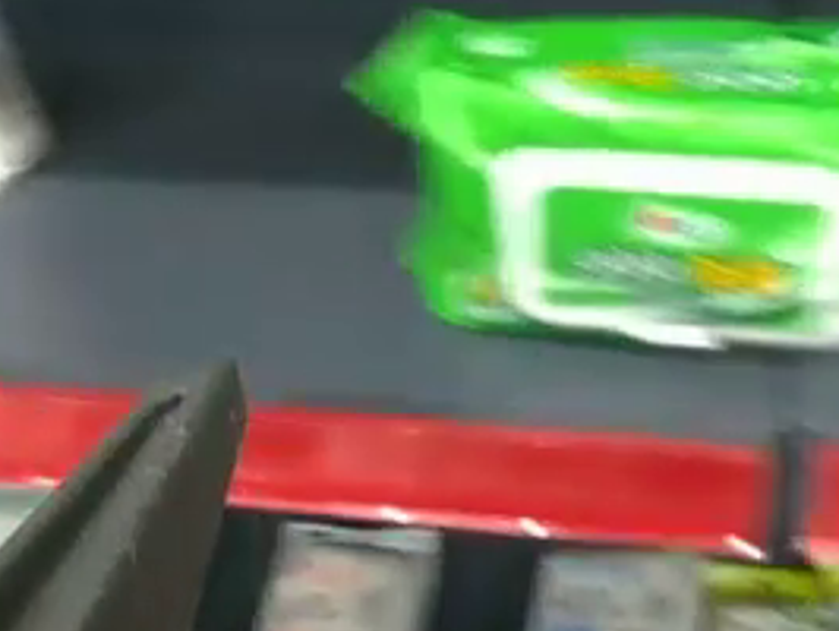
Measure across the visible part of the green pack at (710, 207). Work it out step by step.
Physical size ≈ 10.9 cm
Edge pixels: (708, 348), (713, 20)
Size in the image = √((713 - 708)² + (348 - 20)²) = 328 px
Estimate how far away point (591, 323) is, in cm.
36.6
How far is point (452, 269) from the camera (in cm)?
36.7
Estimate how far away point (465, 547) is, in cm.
79.1
